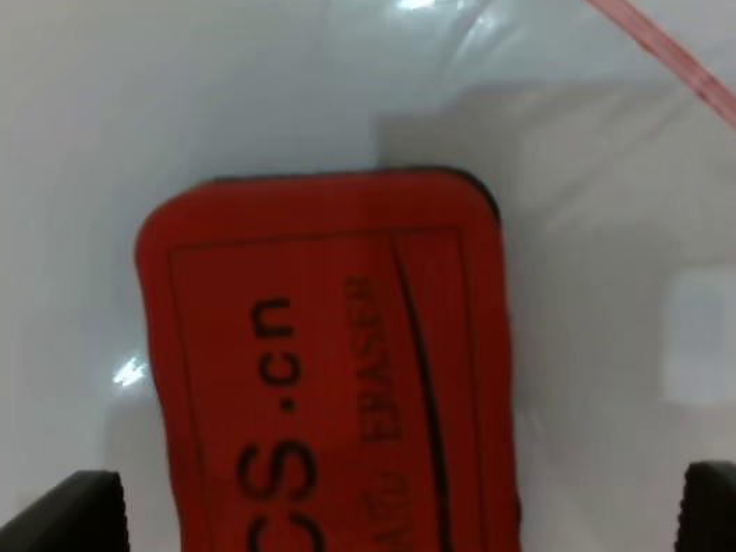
<question>Please tell me the depth of the spot at (243, 361) as seen from the camera. I need it in cm.</question>
<answer>12.2 cm.</answer>
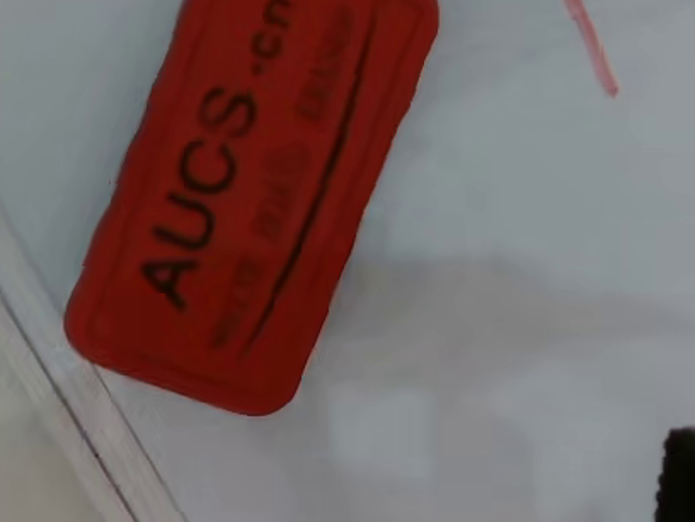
<question>Please tell me the depth of the spot at (108, 113) as seen from the camera. I need it in cm.</question>
<answer>23.9 cm.</answer>
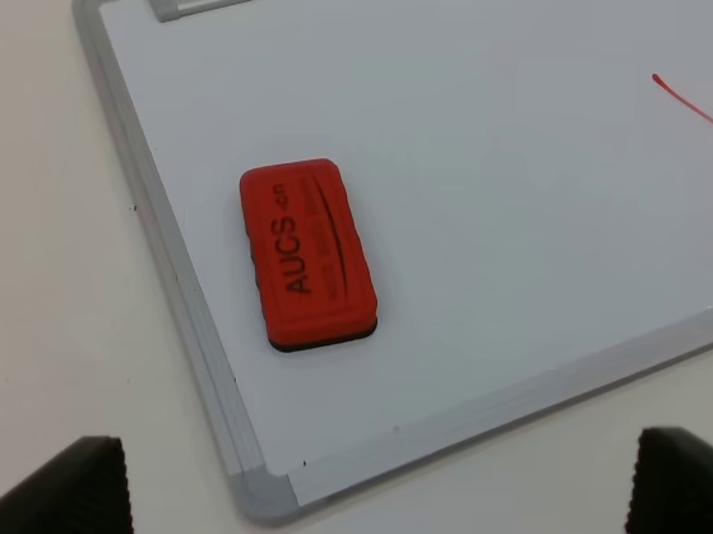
<question>Please tell me the depth of the spot at (519, 292) as seen from the camera. I need it in cm.</question>
<answer>34.1 cm.</answer>
